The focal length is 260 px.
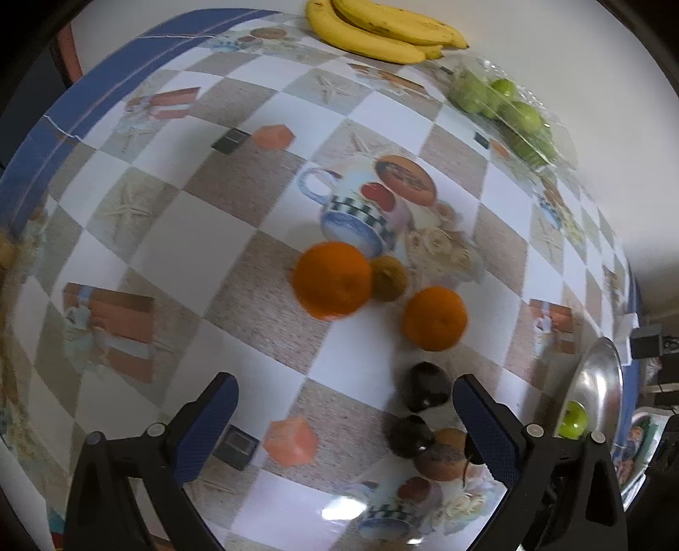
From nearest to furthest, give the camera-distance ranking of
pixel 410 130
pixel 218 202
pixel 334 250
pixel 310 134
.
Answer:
pixel 334 250 → pixel 218 202 → pixel 310 134 → pixel 410 130

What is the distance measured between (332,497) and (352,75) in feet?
1.157

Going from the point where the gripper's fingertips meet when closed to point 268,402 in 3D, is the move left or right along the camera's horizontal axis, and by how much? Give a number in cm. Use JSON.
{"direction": "left", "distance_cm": 4.0}

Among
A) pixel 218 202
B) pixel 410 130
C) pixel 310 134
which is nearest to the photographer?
pixel 218 202

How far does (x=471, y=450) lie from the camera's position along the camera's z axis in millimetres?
140

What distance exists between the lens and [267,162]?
15.3cm

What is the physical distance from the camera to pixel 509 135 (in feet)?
0.735

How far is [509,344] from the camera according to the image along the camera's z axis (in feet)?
0.562

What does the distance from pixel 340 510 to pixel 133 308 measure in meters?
0.175

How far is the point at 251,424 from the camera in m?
0.123

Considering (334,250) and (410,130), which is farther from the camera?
(410,130)

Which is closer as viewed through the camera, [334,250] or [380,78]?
[334,250]

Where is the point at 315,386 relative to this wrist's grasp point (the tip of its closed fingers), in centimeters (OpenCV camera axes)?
(-1.5, 1.4, 0.5)

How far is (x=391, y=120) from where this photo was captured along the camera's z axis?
186mm

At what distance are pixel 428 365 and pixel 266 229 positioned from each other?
0.122 metres

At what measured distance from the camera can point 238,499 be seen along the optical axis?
0.110 m

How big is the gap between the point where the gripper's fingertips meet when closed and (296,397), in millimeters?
32

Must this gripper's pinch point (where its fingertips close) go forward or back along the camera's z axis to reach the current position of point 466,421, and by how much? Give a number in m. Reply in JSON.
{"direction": "back", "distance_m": 0.038}

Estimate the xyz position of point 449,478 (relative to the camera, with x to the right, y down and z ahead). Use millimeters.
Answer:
(74, 128, 141)

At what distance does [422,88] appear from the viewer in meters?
0.216

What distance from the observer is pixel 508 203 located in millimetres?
200

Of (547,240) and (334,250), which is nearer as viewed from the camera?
(334,250)

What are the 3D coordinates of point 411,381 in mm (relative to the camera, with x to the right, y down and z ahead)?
(36, 45, 133)

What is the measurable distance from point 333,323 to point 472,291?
10.2cm

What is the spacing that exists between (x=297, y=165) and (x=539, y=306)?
230 mm

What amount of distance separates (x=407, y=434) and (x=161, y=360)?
5.61 inches

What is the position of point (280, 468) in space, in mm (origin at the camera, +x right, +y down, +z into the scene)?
(-36, 95, 120)
